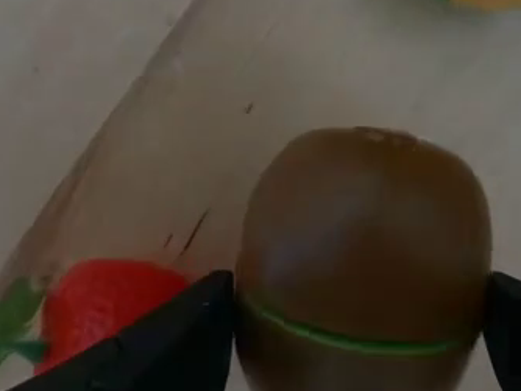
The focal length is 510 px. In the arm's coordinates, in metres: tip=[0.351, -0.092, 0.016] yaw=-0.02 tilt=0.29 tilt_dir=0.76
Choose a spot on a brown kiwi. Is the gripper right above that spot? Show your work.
Brown kiwi: at (365, 301)
Where the gripper would land: (358, 300)
Offset right in the picture ~ -0.005 m
Offset up in the picture ~ 0.007 m
Picture right, in the arm's axes = (cos(yaw), sin(yaw)) = (cos(-0.02), sin(-0.02)) = (1.000, -0.020)
Picture up, in the arm's axes = (-sin(yaw), cos(yaw)) = (0.020, 1.000)
Move = offset right * picture right + offset up * picture up = -0.005 * (1.000, -0.020) + 0.007 * (0.020, 1.000) = (-0.005, 0.007) m
Goal = tip + move = (0.351, -0.092) + (-0.005, 0.007) = (0.346, -0.085) m
Distance to move = sqrt((-0.005)**2 + 0.007**2) = 0.009 m
Lined up (within 0.02 m)? 0.009 < 0.02, so yes
